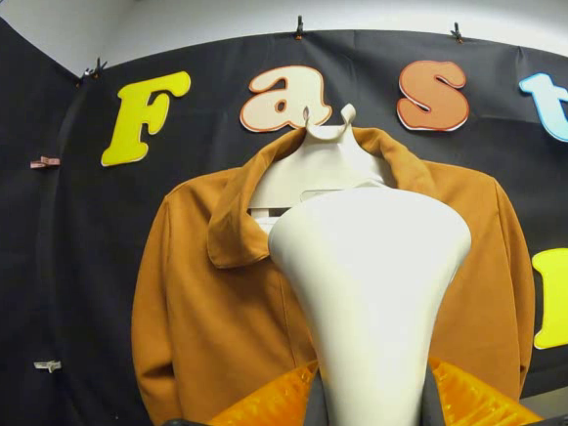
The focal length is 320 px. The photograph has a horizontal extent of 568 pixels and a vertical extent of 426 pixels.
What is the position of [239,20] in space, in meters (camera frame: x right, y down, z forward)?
(-0.254, -0.891, 1.085)

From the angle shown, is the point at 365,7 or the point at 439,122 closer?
the point at 439,122

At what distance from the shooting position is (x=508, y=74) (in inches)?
31.99

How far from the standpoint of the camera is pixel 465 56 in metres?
0.854

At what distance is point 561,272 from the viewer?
664 millimetres

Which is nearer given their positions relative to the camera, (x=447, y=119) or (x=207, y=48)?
(x=447, y=119)

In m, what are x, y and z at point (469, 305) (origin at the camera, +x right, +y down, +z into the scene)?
(0.198, 0.119, 0.294)

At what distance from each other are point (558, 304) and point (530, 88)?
850mm

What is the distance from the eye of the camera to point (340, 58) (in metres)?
0.903

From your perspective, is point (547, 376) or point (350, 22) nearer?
point (547, 376)

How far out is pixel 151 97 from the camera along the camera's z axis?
3.241ft

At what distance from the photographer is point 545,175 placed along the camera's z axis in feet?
2.380

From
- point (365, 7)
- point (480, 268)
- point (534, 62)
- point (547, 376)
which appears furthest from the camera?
point (365, 7)

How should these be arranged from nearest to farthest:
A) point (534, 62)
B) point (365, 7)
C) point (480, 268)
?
point (480, 268), point (534, 62), point (365, 7)

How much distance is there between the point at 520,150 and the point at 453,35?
57.8 cm

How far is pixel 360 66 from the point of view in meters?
0.885

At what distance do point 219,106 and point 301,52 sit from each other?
12.91 inches

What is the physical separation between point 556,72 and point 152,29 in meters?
1.764

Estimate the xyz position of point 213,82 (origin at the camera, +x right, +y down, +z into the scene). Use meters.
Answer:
(-0.254, -0.472, 0.945)

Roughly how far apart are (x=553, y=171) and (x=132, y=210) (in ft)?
4.287

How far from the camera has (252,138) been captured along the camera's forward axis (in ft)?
2.857

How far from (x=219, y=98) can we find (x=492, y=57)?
955 millimetres

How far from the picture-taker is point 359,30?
3.042 feet
